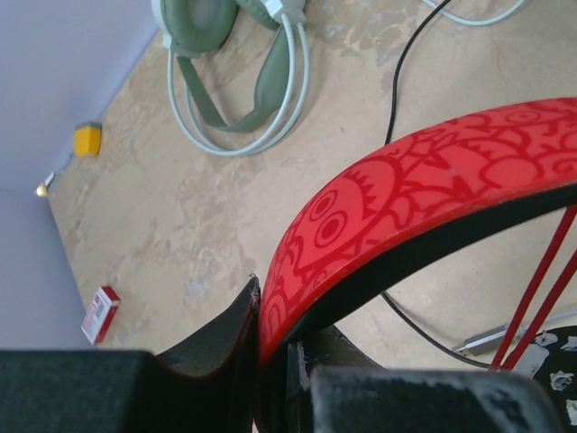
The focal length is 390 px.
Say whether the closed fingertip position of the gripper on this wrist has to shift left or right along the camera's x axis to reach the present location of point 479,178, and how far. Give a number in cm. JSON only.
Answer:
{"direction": "right", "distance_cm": 3.8}

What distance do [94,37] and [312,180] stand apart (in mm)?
409

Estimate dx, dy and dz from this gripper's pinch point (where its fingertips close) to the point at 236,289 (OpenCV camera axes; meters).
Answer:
(-0.056, 0.056, 0.294)

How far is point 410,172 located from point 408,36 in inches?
13.05

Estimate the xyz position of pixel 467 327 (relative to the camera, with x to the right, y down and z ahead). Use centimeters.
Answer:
(14.5, 8.9, 30.6)

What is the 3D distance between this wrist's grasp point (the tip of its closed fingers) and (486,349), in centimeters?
22.6

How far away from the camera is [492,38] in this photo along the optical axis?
1.039 ft

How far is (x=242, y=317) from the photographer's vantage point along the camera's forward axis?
4.14 inches

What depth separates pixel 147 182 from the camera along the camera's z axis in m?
0.549

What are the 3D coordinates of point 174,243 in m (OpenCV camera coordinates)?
(-0.147, 0.034, 0.506)

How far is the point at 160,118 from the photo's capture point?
546 millimetres

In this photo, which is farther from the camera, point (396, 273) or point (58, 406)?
point (396, 273)

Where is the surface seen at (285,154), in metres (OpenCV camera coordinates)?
(-0.003, -0.067, 0.422)

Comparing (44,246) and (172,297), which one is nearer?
(172,297)

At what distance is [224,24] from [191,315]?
0.356m

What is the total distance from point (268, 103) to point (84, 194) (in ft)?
1.311

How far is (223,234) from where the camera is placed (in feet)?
1.511

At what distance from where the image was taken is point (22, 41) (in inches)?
20.72

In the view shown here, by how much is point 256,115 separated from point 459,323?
0.274 meters

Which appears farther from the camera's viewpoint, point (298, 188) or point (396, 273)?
point (298, 188)

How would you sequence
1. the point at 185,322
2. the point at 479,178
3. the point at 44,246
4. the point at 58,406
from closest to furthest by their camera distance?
the point at 58,406 → the point at 479,178 → the point at 185,322 → the point at 44,246

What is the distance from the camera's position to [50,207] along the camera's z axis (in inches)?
28.91

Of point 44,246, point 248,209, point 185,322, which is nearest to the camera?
point 248,209

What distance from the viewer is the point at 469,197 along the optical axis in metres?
0.069

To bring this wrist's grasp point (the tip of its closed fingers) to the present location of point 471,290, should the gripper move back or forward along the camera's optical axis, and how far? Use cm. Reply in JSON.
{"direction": "forward", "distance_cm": 15.9}

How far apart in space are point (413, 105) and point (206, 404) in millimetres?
345

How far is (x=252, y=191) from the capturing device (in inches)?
17.41
